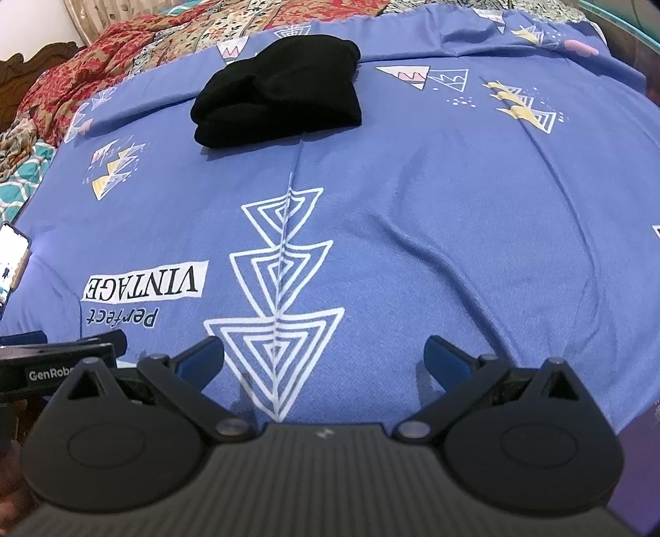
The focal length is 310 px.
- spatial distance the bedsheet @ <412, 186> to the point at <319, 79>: 17.2 centimetres
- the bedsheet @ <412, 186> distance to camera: 25.0 centimetres
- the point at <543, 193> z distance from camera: 22.0 centimetres
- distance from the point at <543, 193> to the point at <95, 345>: 35.1 centimetres
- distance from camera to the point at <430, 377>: 17.1 centimetres
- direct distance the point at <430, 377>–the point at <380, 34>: 57.8 centimetres
